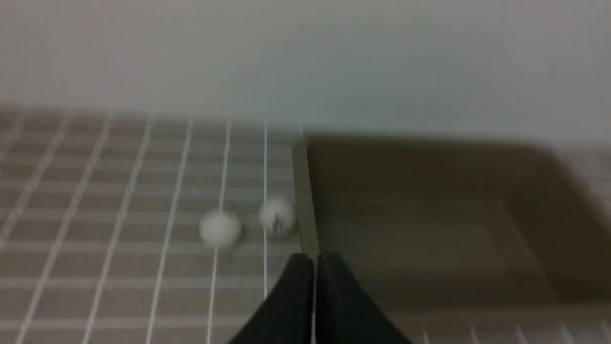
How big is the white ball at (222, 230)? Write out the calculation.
True size ≈ 4.0 cm
Edge pixels: (199, 225), (240, 234)
Size in pixels = √((240 − 199)² + (234 − 225)²) = 42 px
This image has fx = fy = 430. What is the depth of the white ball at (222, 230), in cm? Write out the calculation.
Depth = focal length × true size / size in pixels = 430 × 4.0 / 42 = 41.0 cm
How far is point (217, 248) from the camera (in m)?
0.41
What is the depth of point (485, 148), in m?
0.46
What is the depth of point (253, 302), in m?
0.38
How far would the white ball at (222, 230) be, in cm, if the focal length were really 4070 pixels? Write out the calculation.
Depth = focal length × true size / size in pixels = 4070 × 4.0 / 42 = 387.6 cm
